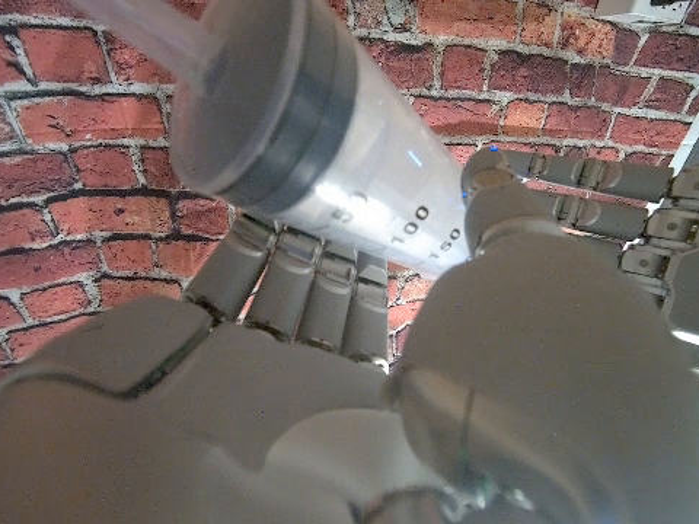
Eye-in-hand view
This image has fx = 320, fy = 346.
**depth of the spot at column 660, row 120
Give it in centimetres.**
78.8

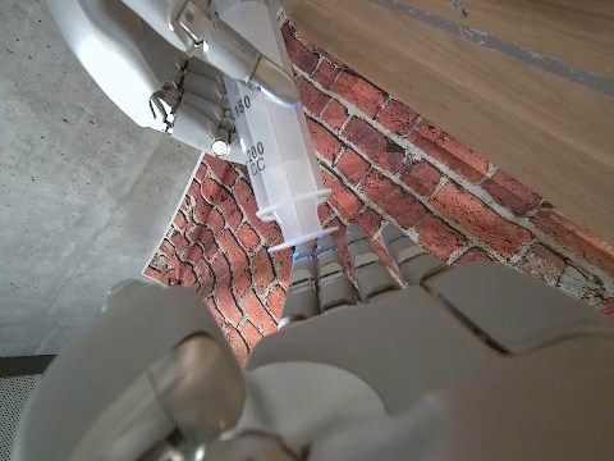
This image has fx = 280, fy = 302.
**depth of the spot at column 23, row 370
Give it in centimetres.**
107.2

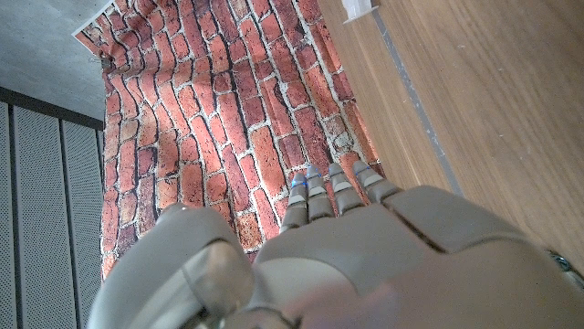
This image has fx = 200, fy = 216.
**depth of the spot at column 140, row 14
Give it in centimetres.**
81.3

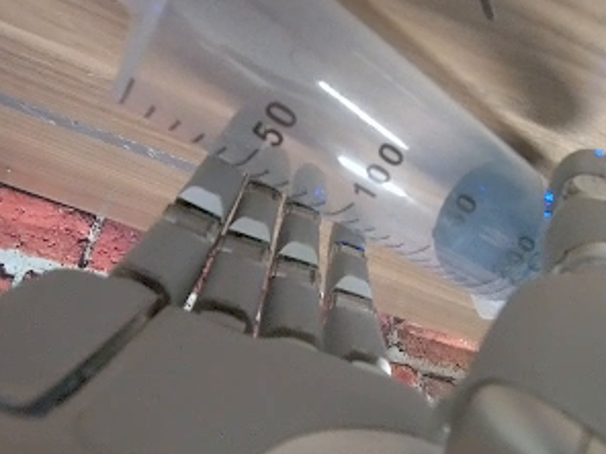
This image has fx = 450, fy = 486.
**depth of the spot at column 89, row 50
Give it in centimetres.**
19.3

